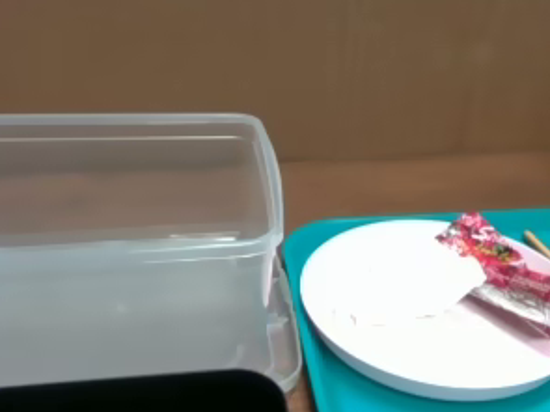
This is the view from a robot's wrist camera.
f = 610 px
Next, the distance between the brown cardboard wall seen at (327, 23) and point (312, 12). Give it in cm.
I get 1.8 cm.
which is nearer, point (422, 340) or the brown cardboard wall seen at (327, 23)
Looks like point (422, 340).
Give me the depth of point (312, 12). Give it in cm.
I'd estimate 57.2 cm.
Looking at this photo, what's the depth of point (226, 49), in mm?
579 mm.
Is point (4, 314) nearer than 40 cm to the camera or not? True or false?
true
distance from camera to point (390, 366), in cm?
Around 34.4 cm.
